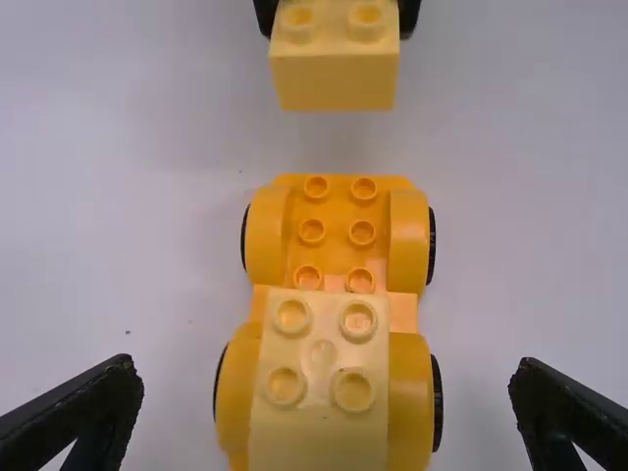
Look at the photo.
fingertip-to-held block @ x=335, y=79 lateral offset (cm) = right: 0.3
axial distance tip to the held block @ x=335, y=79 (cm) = 3.4
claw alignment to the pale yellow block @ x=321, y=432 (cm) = left: 0.1, down: 0.5
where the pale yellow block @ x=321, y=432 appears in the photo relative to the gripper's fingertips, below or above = below
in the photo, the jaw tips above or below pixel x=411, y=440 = above
